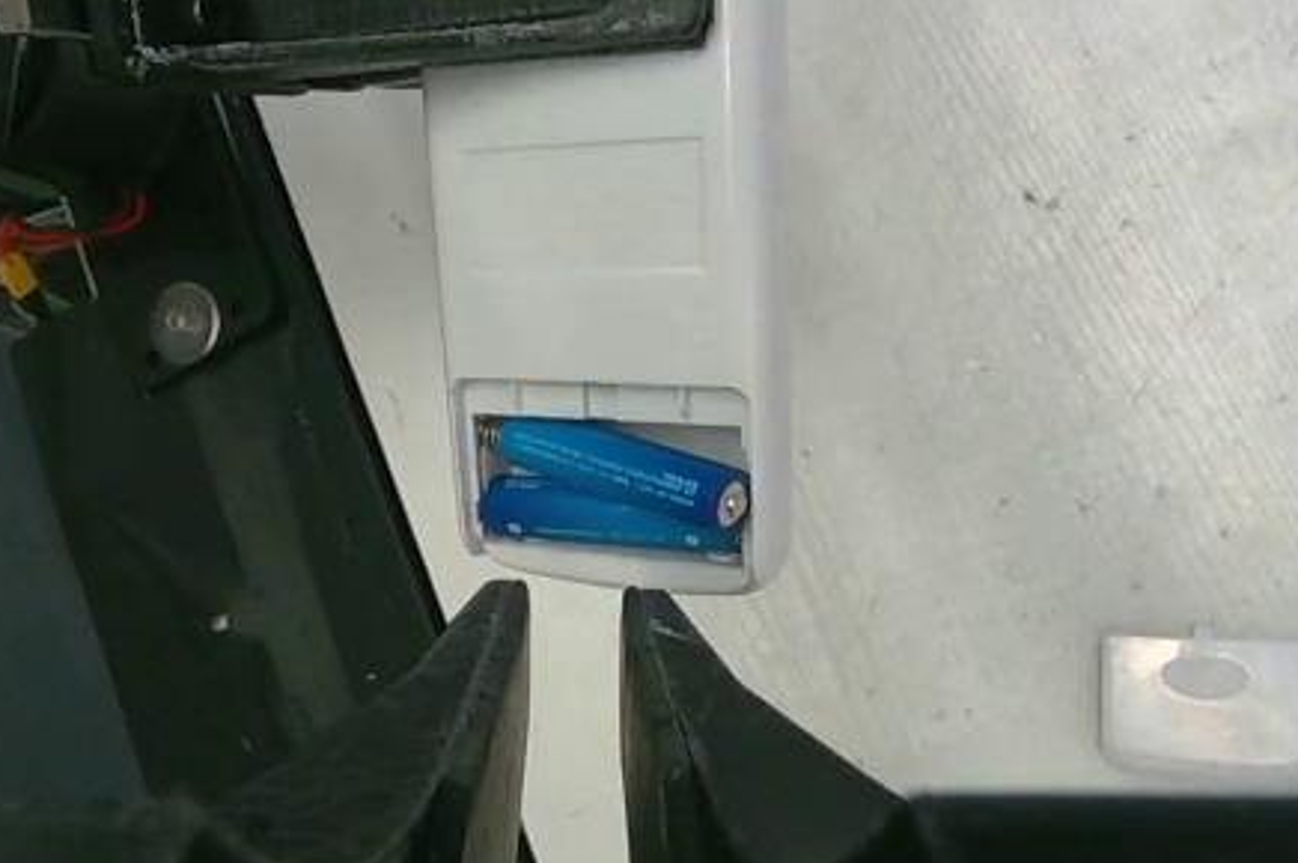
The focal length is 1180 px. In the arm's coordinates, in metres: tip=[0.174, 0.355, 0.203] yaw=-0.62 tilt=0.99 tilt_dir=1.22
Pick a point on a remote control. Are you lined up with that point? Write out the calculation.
Remote control: at (596, 203)
Spot straight below the gripper: (839, 578)
Gap right in the picture ≈ -0.001 m
Gap up in the picture ≈ 0.057 m
Picture right, in the arm's axes = (cos(yaw), sin(yaw)) = (cos(-0.62), sin(-0.62)) = (0.814, -0.581)
Picture up, in the arm's axes = (-sin(yaw), cos(yaw)) = (0.581, 0.814)
Move = gap right · picture right + gap up · picture up = -0.001 · (0.814, -0.581) + 0.057 · (0.581, 0.814) = (0.032, 0.047) m
Target = tip + move = (0.174, 0.355) + (0.032, 0.047) = (0.206, 0.402) m
Distance to move = √(0.032² + 0.047²) = 0.057 m
Lined up (within 0.02 m)? 0.057 ≥ 0.02, so no
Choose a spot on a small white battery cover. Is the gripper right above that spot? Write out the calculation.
Small white battery cover: at (1207, 694)
Spot straight below the gripper: (839, 578)
Gap right in the picture ≈ 0.094 m
Gap up in the picture ≈ -0.028 m
Picture right, in the arm's axes = (cos(yaw), sin(yaw)) = (cos(-0.62), sin(-0.62)) = (0.814, -0.581)
Picture up, in the arm's axes = (-sin(yaw), cos(yaw)) = (0.581, 0.814)
Move = gap right · picture right + gap up · picture up = 0.094 · (0.814, -0.581) + (-0.028) · (0.581, 0.814) = (0.060, -0.077) m
Target = tip + move = (0.174, 0.355) + (0.060, -0.077) = (0.234, 0.278) m
Distance to move = √(0.060² + (-0.077)²) = 0.098 m
Lined up (within 0.02 m)? 0.098 ≥ 0.02, so no
